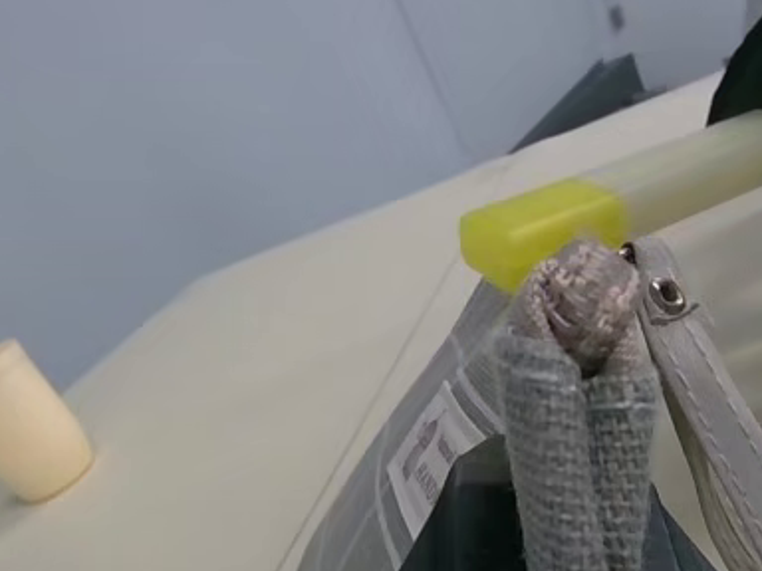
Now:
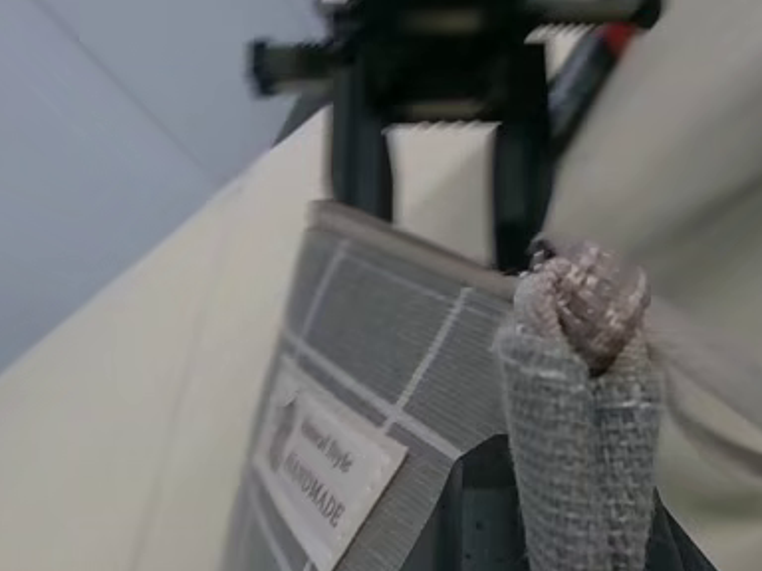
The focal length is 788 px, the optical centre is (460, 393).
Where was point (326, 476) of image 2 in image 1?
hidden
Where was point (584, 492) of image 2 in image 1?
moved
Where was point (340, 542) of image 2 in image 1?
hidden
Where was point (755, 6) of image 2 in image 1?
out of view
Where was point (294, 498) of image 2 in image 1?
hidden
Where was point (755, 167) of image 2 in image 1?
out of view
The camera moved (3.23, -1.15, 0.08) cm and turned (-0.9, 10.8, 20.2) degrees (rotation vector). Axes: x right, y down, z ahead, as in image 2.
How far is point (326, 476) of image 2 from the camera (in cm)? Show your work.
In image 1: hidden, so can't triangulate
Estimated depth: about 15.4 cm
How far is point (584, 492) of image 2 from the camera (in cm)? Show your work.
In image 1: it moved, so can't triangulate
Estimated depth: about 6.1 cm
